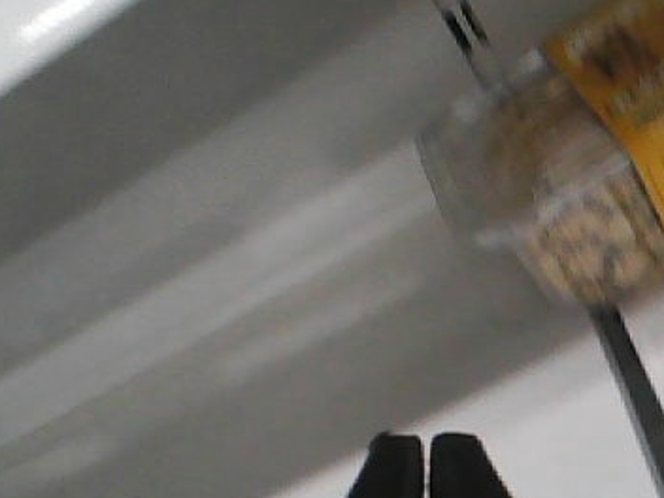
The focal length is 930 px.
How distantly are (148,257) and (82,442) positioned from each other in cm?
14.4

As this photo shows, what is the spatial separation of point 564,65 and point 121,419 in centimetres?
40.5

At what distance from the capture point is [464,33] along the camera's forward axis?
592 mm

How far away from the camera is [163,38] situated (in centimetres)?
59.7

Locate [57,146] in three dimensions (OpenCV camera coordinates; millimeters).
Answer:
(-179, -67, 637)

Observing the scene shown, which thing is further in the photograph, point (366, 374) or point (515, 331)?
point (366, 374)

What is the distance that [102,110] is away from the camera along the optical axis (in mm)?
623

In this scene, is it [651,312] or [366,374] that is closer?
[651,312]

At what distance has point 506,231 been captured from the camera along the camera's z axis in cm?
42.6

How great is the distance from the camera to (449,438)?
4.35 inches

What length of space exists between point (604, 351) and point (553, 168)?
97 mm

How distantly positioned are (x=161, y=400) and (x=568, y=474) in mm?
352

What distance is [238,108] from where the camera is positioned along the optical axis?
2.035 feet

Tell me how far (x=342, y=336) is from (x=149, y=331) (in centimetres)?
18.5

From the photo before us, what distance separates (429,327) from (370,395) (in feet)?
0.18

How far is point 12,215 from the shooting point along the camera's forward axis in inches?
26.22

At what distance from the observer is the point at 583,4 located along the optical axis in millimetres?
576

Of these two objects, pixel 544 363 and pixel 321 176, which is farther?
pixel 321 176

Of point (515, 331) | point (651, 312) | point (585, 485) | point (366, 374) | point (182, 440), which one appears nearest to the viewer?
point (585, 485)

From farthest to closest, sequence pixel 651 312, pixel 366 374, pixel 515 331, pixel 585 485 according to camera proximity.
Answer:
pixel 366 374 → pixel 515 331 → pixel 651 312 → pixel 585 485

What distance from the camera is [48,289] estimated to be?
696 mm

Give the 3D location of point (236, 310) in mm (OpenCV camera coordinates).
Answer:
(-70, 46, 701)

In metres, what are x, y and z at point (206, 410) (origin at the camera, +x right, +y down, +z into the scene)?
(-0.083, 0.107, 0.627)
